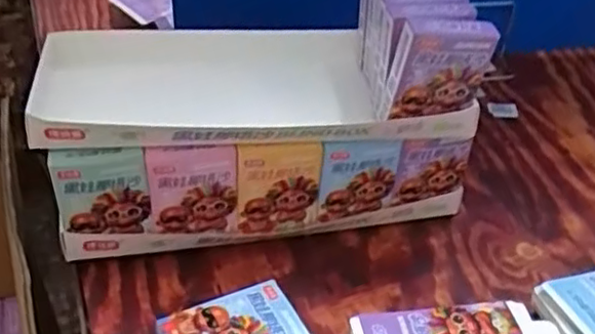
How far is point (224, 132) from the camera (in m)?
0.526
